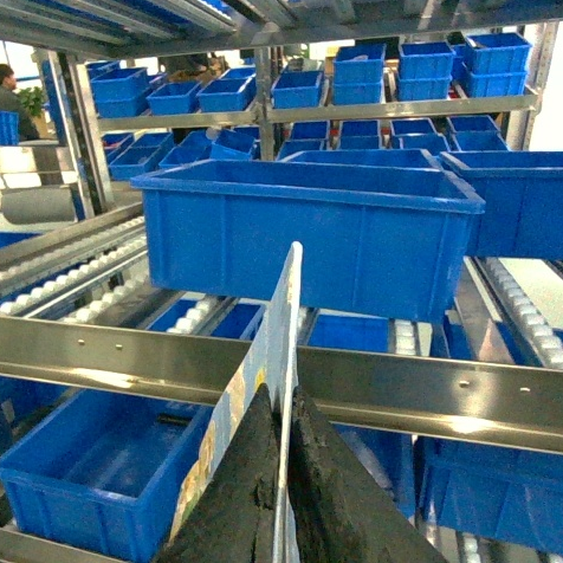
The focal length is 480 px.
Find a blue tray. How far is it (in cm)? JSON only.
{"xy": [308, 202], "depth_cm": 61.2}
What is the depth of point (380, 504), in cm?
6.7
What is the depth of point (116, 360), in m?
0.634
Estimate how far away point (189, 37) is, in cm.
123.4
